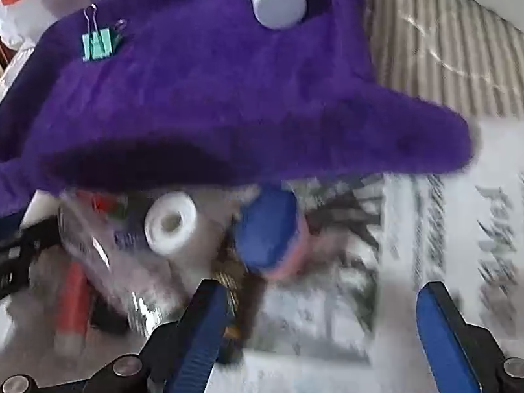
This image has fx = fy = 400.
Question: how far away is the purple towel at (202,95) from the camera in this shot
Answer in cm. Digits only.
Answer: 24.8

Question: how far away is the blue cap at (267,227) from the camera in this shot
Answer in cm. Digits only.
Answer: 15.5

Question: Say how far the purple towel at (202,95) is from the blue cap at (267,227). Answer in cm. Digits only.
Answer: 13.3

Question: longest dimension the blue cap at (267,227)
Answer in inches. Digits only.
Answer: 1.4

